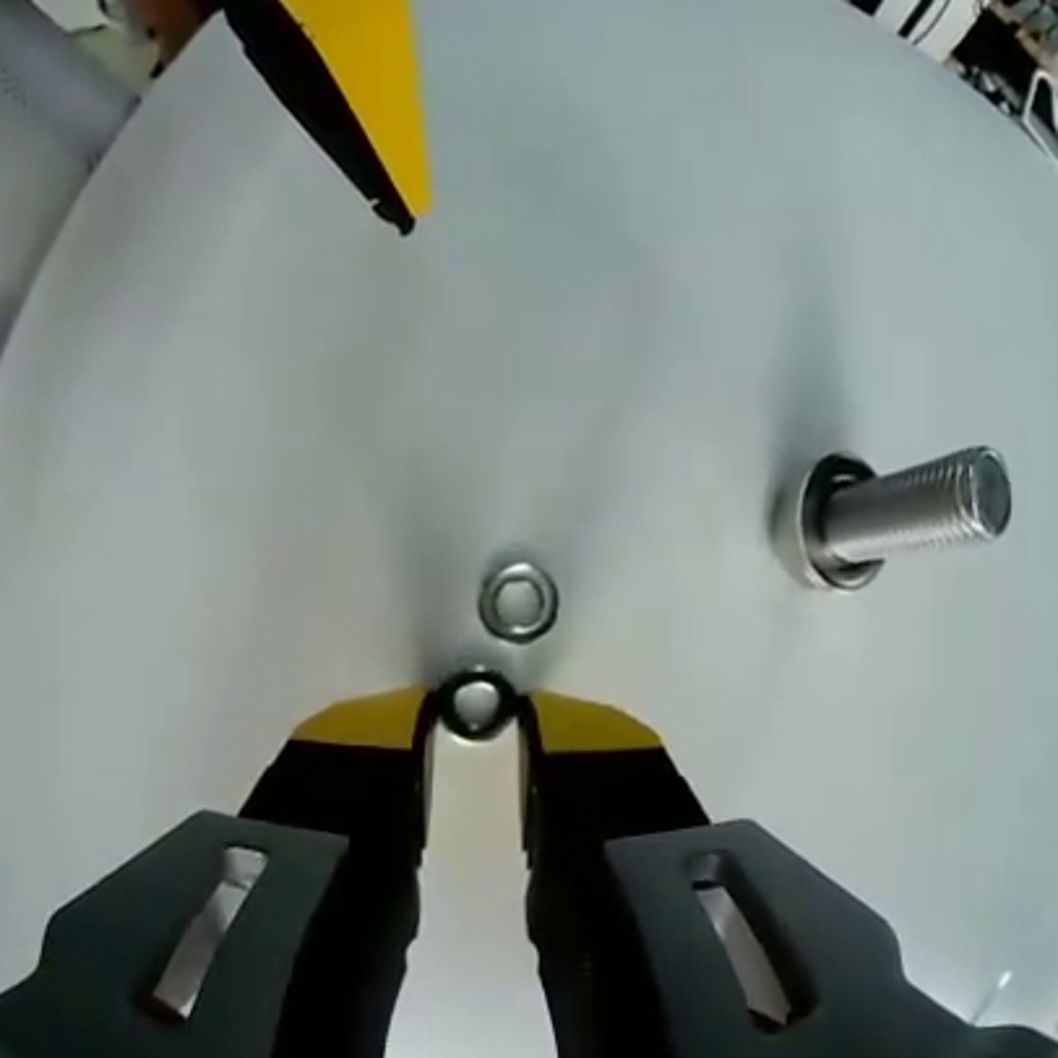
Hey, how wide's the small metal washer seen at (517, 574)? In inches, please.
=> 0.7 inches
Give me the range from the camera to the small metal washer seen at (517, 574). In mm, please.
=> 127 millimeters
